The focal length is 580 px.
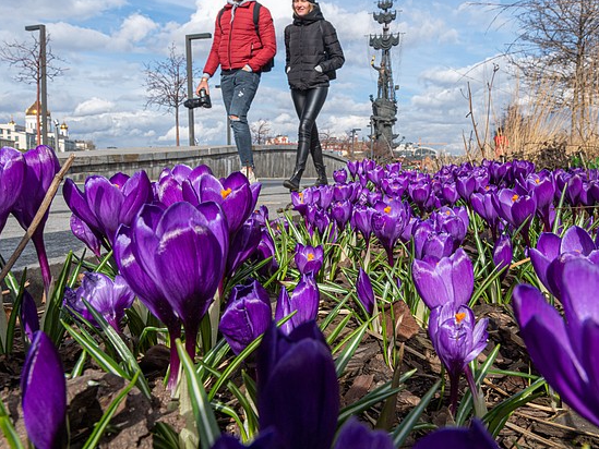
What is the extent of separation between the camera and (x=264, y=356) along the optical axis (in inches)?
21.3

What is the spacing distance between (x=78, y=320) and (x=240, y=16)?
5656 mm

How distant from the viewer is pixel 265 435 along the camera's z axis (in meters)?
0.43

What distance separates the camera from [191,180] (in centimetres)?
165

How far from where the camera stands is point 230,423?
1.20m

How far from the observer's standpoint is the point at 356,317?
81.2 inches

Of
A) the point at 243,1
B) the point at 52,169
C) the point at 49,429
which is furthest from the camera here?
the point at 243,1

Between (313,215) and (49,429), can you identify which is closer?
(49,429)

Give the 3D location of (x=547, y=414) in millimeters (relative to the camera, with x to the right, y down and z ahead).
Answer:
(615, 473, 1415)

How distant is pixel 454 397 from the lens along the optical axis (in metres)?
1.23

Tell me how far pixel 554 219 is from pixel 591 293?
2328 mm

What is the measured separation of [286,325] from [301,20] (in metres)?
6.19

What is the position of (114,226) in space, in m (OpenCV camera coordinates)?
(-0.44, 0.00, 1.42)

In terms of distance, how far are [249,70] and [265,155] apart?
35.3 feet

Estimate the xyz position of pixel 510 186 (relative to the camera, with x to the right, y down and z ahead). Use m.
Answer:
(1.41, -0.25, 3.83)

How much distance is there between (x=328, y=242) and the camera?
2.85 m

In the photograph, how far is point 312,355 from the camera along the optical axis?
19.8 inches

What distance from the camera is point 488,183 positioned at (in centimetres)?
385

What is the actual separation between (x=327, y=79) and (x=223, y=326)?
5920 mm

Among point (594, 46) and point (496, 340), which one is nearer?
point (496, 340)

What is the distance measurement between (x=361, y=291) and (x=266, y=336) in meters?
1.22

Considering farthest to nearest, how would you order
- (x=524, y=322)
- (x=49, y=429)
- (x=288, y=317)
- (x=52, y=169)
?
(x=52, y=169) > (x=288, y=317) > (x=49, y=429) > (x=524, y=322)

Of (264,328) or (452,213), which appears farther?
(452,213)
